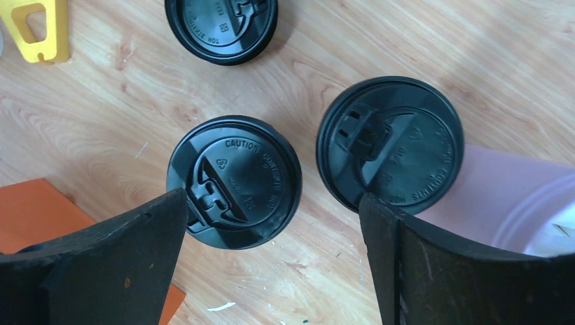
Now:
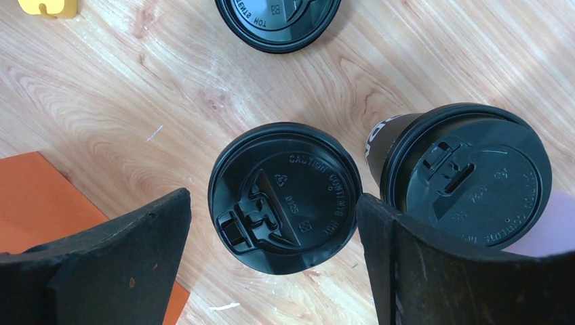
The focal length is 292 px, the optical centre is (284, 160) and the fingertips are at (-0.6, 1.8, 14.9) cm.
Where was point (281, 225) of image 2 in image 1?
[230, 205]
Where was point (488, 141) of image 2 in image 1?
[394, 105]
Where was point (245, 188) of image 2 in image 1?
[195, 175]
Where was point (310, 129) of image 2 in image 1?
[247, 118]
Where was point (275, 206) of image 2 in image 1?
[223, 188]
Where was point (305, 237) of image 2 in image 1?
[252, 213]
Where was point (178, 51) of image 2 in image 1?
[153, 76]
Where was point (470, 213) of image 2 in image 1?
[395, 174]
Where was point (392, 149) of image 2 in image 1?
[320, 127]
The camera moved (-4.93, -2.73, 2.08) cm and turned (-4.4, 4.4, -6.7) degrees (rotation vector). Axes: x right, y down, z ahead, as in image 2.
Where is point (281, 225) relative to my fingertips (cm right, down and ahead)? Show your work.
Same point in image 1: (230, 205)
Lens distortion: small
With the camera's turn undone = (230, 205) rotated by (4.4, -4.4, 6.7) degrees = (203, 175)
Parallax in x = 203 - 281 = -78 px
Pixels from centre = 203 - 284 = -81 px
Depth = (focal length * move right - pixels from centre * move ahead) / parallax = (292 * (-4.93) - (-81) * 2.08) / (-78) = (-1439.56 - (-168.48)) / (-78) = -1271.08 / (-78) = 16.3 cm
Right of the camera = (x - centre x) * depth / focal length = (281 - 284) * 16.3 / 292 = -0.2 cm
Down from the camera = (y - centre y) * depth / focal length = (225 - 160) * 16.3 / 292 = 3.6 cm
From the fingertips = (right, down, depth) - fingertips = (-0.2, 3.6, 16.3) - (-0.6, 1.8, 14.9) = (0.4, 1.8, 1.4) cm
Between the fingers? no
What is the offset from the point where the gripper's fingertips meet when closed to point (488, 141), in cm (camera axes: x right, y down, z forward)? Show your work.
Same point in image 1: (394, 105)
Lens distortion: small
With the camera's turn undone = (394, 105) rotated by (4.4, -4.4, 6.7) degrees = (377, 95)
Parallax in x = 377 - 488 = -111 px
Pixels from centre = 377 - 284 = 93 px
Depth = (focal length * move right - pixels from centre * move ahead) / parallax = (292 * (-4.93) - 93 * 2.08) / (-111) = (-1439.56 - 193.44) / (-111) = -1633 / (-111) = 14.7 cm
Right of the camera = (x - centre x) * depth / focal length = (488 - 284) * 14.7 / 292 = 10.3 cm
Down from the camera = (y - centre y) * depth / focal length = (141 - 160) * 14.7 / 292 = -1.0 cm
From the fingertips = (right, down, depth) - fingertips = (10.3, -1.0, 14.7) - (-0.6, 1.8, 14.9) = (10.9, -2.8, -0.2) cm
Between the fingers? no
